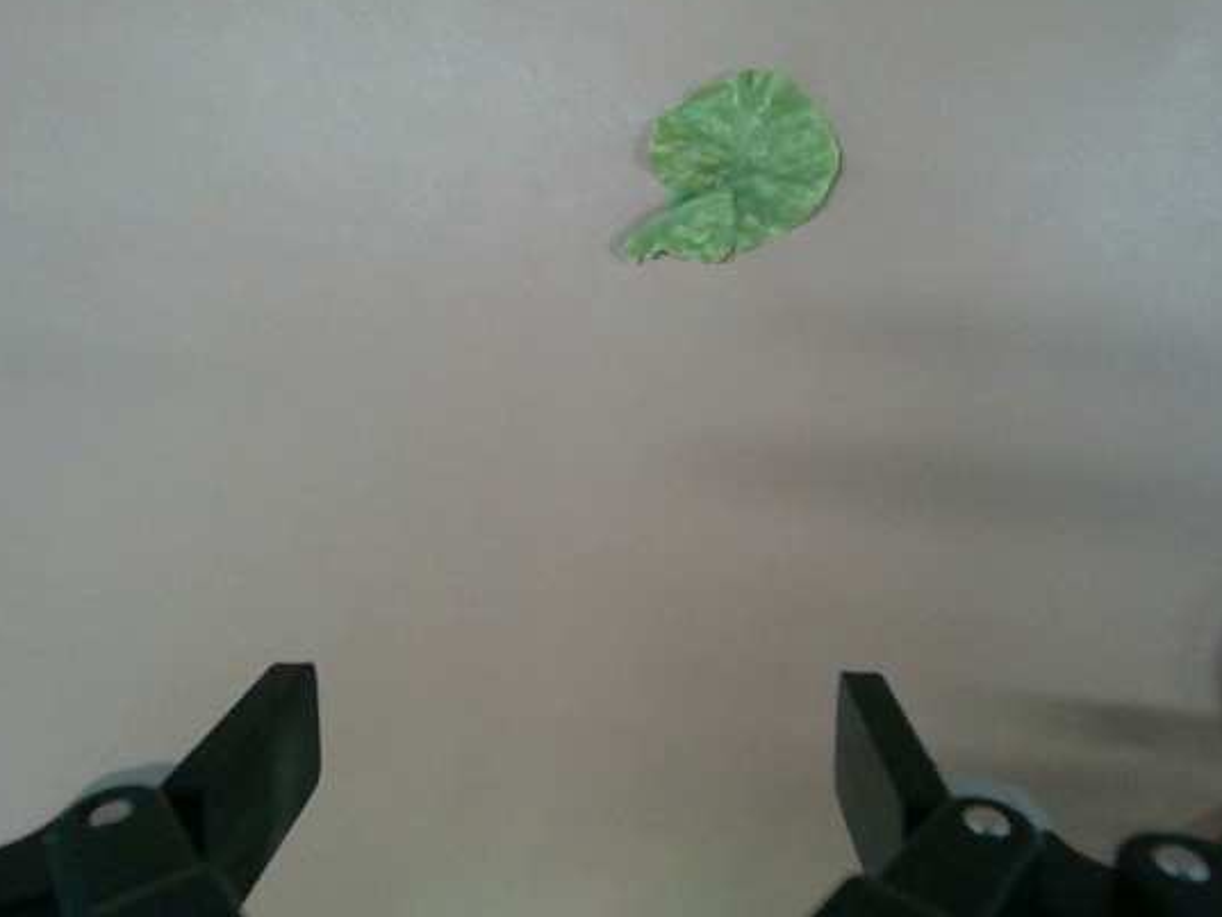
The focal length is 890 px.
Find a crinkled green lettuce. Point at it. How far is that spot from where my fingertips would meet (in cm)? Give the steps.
Where the fingertips would meet: pixel (579, 714), depth ~ 16.4 cm
Crinkled green lettuce: pixel (747, 155), depth ~ 55.4 cm
Ahead = object depth - fingertip depth = 55.4 - 16.4 = 39.0 cm
Right of the fingertips ~ 8.1 cm
Down from the fingertips ~ -20.3 cm
Total distance = sqrt(ahead**2 + right**2 + down**2) = sqrt(39.0**2 + 8.1**2 + (-20.3)**2) = 44.7 cm
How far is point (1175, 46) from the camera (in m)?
0.529
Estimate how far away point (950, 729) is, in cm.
62.5
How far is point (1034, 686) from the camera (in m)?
0.615
